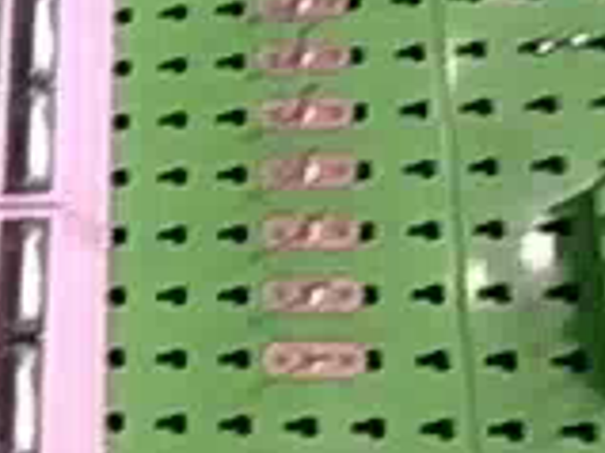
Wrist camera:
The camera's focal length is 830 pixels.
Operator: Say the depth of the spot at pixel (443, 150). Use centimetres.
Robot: ~68.8 cm
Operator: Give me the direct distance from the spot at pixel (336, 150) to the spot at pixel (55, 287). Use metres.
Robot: ~0.271 m
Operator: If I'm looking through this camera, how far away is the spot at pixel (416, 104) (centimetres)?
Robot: ~69.9 cm
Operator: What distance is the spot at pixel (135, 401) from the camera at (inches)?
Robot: ~25.5 in
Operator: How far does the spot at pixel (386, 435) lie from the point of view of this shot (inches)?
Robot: ~25.5 in
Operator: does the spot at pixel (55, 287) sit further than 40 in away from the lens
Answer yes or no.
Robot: no
